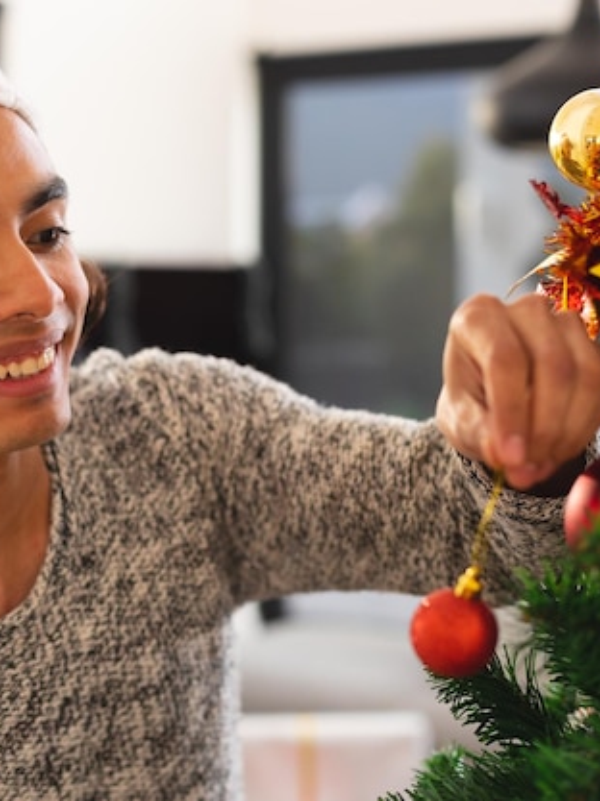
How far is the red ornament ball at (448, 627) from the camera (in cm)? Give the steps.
Endpoints: (451, 588), (451, 677)
Physical span ≈ 4.0 cm
Span in pixels = 677 − 588 = 89 px
Focal length ≈ 1260 px
Distance = focal length × physical span / span in pixels = 1260 × 4.0 / 89 = 56.6 cm
